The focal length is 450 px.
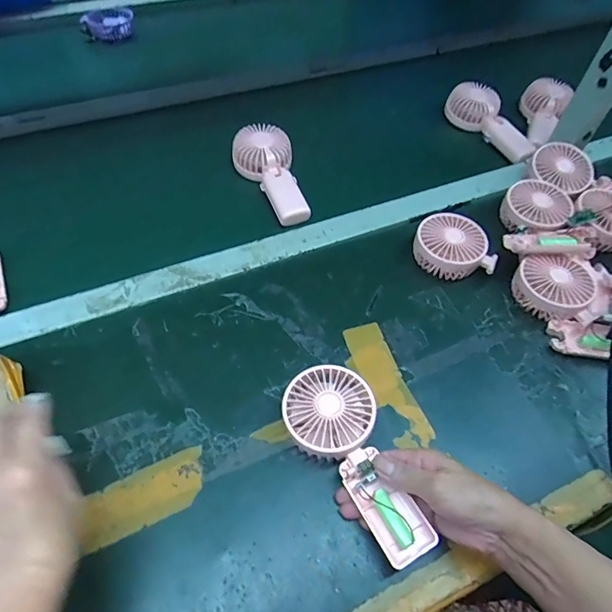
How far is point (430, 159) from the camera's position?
0.886 metres

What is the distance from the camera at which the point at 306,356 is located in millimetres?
502

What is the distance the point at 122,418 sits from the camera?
44.9 centimetres

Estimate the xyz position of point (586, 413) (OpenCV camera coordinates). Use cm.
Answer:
(30.3, 11.6, 48.3)

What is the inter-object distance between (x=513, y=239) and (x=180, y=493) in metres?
0.472

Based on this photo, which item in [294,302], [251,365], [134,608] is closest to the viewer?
[134,608]

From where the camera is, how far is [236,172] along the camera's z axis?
0.686 m

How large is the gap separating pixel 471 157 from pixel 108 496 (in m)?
0.770

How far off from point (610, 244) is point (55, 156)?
86.2 cm

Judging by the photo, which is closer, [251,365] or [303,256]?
[251,365]

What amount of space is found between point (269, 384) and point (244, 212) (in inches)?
11.60

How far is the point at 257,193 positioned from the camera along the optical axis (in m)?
0.656

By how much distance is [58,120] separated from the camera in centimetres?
75.1

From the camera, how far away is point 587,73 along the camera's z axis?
0.657 metres

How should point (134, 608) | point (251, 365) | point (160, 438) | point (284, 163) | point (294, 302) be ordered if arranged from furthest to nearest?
1. point (284, 163)
2. point (294, 302)
3. point (251, 365)
4. point (160, 438)
5. point (134, 608)

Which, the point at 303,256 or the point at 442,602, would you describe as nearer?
the point at 442,602

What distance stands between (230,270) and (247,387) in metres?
0.163

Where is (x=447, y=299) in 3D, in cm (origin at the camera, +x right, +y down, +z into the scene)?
(17.7, -0.9, 56.0)

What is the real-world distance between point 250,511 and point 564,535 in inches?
10.17

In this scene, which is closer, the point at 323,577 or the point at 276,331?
the point at 323,577

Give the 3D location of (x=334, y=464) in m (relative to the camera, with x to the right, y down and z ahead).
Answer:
(0.027, 0.151, 0.427)

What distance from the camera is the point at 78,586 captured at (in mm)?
369

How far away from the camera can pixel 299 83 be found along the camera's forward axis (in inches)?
36.11
